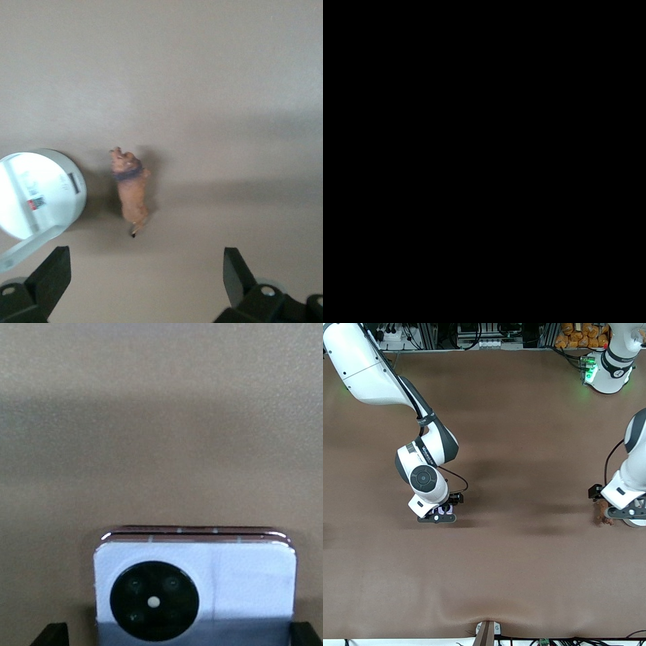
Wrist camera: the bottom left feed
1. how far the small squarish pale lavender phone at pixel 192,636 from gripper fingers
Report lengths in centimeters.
2.8 centimeters away.
